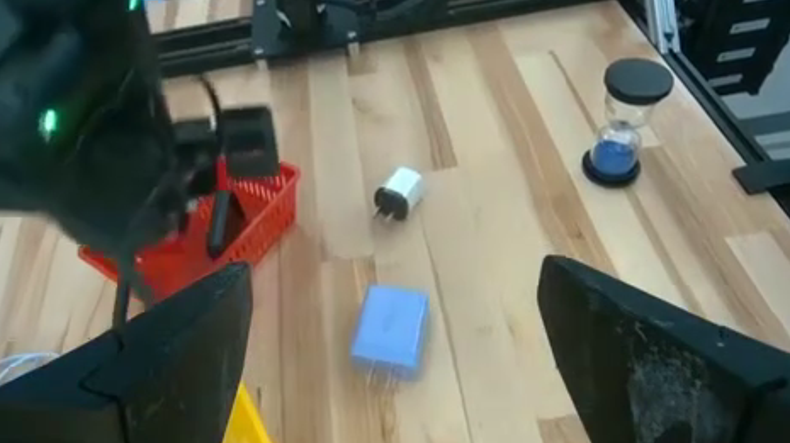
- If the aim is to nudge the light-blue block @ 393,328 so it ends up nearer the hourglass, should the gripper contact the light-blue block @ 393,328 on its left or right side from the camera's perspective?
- left
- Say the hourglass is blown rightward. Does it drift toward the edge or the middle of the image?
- the edge
